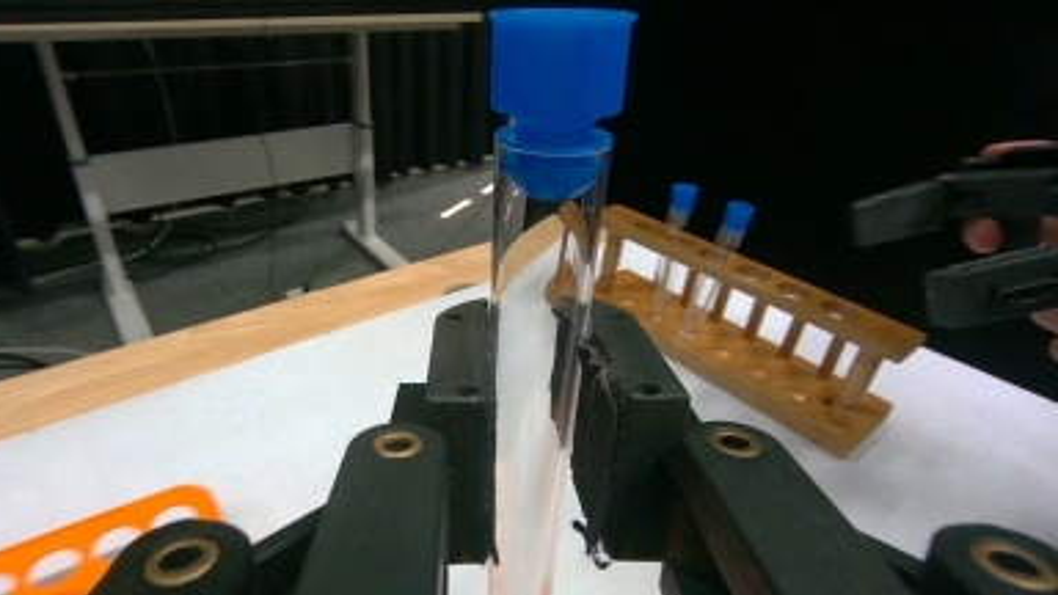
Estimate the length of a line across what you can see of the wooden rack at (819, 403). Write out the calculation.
True size ≈ 9.0 cm
Edges: (718, 384), (768, 267)
Size in the image = sqrt((768 - 718)^2 + (384 - 267)^2) = 127 px
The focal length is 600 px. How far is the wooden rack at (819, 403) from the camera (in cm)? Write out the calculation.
Depth = focal length * true size / size in the image = 600 * 9.0 / 127 = 42.5 cm
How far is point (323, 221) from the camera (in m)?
2.159
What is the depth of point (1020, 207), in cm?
27.7
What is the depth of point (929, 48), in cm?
77.5
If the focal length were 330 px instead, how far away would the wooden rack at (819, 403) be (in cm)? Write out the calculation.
Depth = focal length * true size / size in the image = 330 * 9.0 / 127 = 23.4 cm
